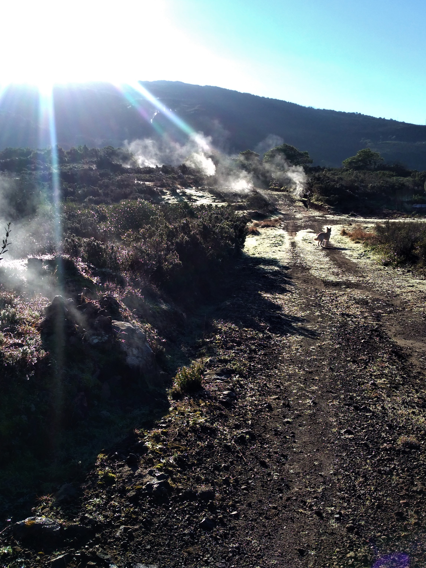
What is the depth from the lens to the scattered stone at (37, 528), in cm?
300.2
